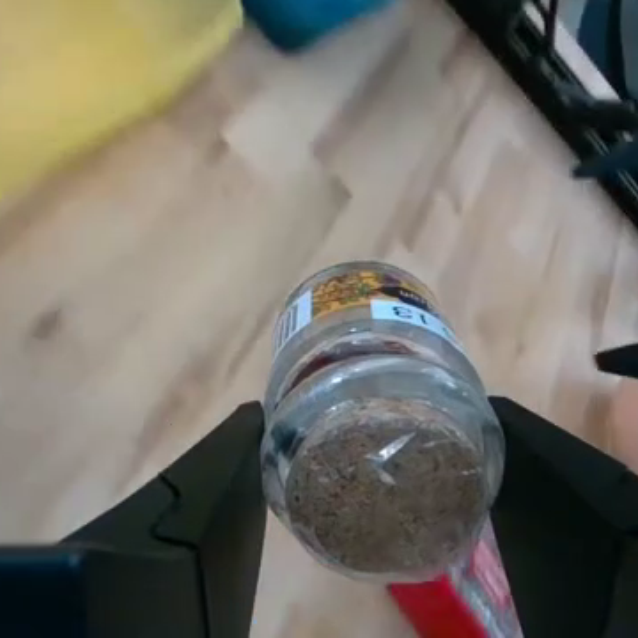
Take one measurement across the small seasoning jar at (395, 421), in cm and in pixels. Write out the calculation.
Actual span ≈ 3.4 cm
Opposite edges: (268, 421), (497, 421)
Apparent span = 497 - 268 = 229 px
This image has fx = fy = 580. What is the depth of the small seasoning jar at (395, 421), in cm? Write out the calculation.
Distance from the camera = focal length · actual span / apparent span = 580 · 3.4 / 229 = 8.6 cm
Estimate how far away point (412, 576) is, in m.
0.087
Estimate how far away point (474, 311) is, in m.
0.426
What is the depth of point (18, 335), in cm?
24.7
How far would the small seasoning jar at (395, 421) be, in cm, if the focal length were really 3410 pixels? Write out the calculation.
Distance from the camera = focal length · actual span / apparent span = 3410 · 3.4 / 229 = 50.6 cm
